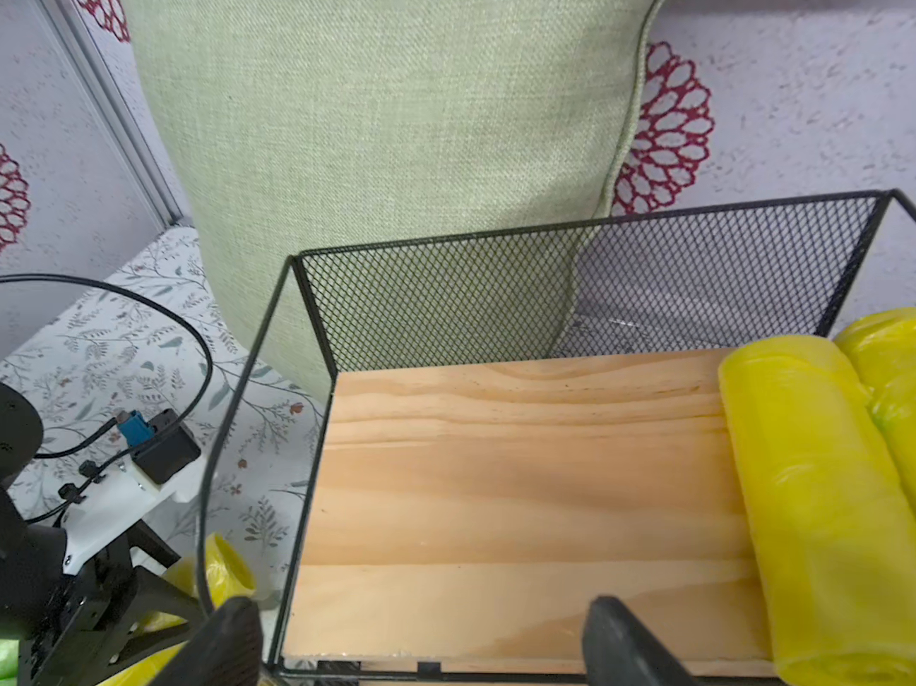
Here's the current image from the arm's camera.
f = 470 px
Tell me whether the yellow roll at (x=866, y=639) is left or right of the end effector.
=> right
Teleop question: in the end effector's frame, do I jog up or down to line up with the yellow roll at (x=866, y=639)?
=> down
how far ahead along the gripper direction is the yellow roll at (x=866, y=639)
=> ~0.029 m
